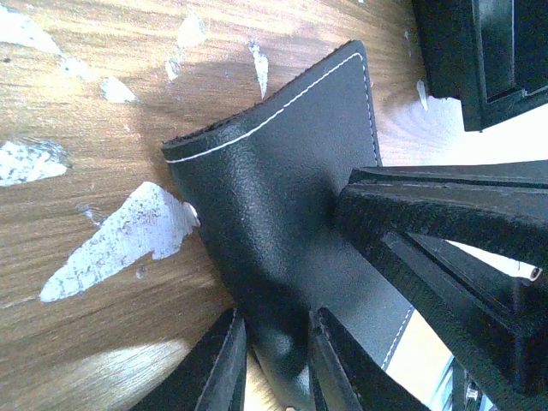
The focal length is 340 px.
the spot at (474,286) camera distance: 94 mm
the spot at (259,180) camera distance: 77 mm
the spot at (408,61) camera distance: 178 mm
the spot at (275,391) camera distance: 104 mm
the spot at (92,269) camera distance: 68 mm
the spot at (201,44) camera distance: 83 mm
